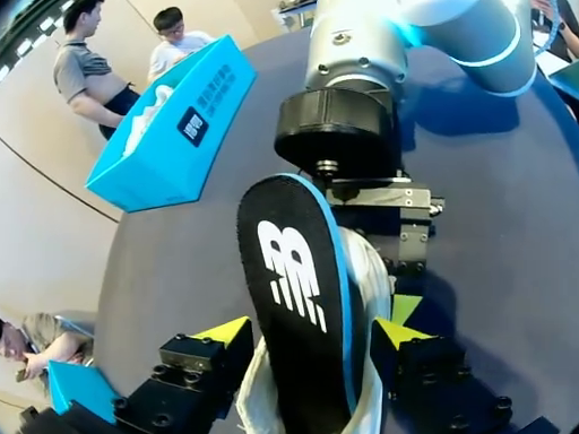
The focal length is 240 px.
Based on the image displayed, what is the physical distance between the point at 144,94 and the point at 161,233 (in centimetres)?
43.9

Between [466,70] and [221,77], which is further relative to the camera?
[221,77]

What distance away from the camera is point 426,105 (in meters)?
0.268

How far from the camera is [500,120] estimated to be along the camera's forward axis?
20.7 cm

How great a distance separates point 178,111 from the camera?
326 millimetres

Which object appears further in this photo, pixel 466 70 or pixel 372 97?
pixel 466 70

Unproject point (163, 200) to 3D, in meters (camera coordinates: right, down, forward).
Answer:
(-0.233, -0.032, 0.398)

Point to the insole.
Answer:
(299, 326)

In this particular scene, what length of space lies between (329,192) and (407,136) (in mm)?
169

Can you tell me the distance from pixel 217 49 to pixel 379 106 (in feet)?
1.465

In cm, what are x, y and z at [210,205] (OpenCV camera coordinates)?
(-12.1, -1.9, 35.5)

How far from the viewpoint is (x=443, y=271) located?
0.587ft

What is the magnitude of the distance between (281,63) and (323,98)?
505 mm

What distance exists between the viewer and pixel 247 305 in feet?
0.826

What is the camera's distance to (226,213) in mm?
331

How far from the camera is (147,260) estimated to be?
0.377 meters

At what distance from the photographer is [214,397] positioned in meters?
0.060

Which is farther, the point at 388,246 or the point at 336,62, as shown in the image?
the point at 388,246
